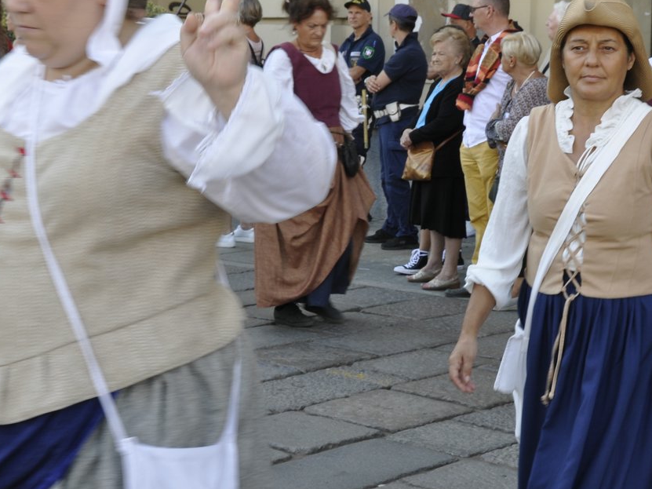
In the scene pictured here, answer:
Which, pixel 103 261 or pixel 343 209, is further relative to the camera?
pixel 343 209

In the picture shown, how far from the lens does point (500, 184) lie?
348 centimetres

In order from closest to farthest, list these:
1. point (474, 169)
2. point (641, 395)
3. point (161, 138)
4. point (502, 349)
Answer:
point (161, 138) → point (641, 395) → point (502, 349) → point (474, 169)

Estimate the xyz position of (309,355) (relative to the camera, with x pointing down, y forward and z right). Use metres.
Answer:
(0.57, 6.71, -0.08)

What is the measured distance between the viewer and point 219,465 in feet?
7.09

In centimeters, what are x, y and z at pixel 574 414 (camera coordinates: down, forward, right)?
(43, 328, 63)

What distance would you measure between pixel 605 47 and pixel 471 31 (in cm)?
673

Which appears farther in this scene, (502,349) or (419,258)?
(419,258)

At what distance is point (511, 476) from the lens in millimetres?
4765

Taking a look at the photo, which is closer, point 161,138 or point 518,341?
point 161,138

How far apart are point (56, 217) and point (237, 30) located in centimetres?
42

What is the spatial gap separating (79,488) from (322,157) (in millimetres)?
666

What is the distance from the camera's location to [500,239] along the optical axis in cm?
347

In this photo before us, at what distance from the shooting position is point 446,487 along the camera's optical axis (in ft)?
15.2

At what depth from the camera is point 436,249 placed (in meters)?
9.00

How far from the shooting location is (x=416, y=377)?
6280mm

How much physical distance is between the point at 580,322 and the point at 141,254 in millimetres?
1499

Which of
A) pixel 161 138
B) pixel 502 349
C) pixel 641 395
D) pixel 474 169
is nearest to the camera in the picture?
pixel 161 138

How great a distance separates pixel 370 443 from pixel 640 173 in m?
2.24

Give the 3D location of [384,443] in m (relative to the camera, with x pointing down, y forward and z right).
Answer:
(0.79, 5.18, 0.23)

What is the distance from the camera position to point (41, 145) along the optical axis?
2150 mm

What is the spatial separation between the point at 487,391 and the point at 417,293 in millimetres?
2588

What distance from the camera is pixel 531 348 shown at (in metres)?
3.37
